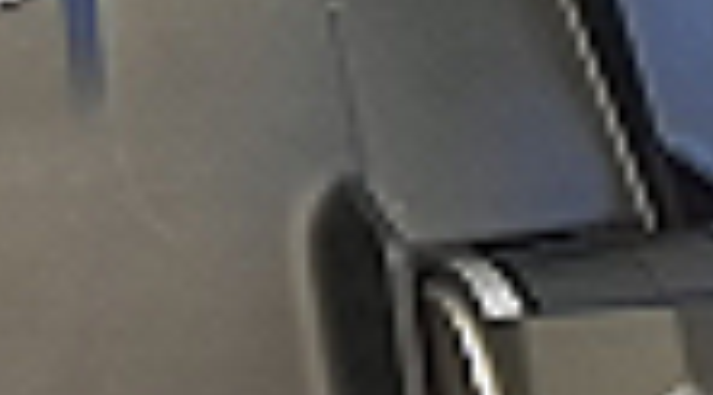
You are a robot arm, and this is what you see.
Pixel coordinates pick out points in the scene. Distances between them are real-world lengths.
The vector from the spot at (226, 187) to the spot at (708, 351) has a length of 24.4 cm.
By my estimate, the spot at (226, 187) is 44.2 cm from the camera.
Depth comparison of the spot at (496, 390) and the spot at (274, 110): the farther is the spot at (274, 110).
The distance from the camera to the spot at (236, 4) comes out to 46.8 cm.
